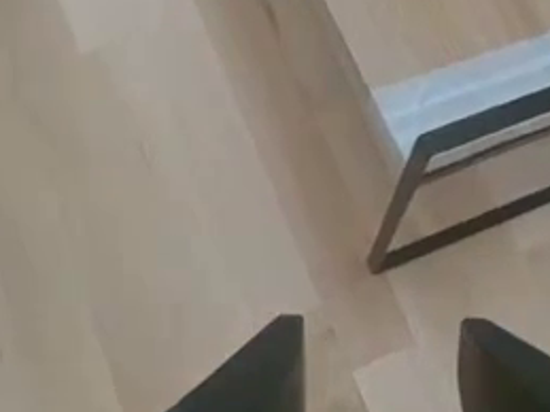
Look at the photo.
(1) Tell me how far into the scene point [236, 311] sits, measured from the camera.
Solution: 44.1 centimeters
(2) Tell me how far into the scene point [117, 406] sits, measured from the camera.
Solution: 41.7 centimeters
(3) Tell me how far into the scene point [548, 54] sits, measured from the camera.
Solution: 34.1 centimeters
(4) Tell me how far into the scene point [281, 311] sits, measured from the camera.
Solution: 44.1 centimeters
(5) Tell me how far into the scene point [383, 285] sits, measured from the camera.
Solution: 44.8 centimeters
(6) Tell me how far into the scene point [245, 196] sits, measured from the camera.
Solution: 47.1 centimeters
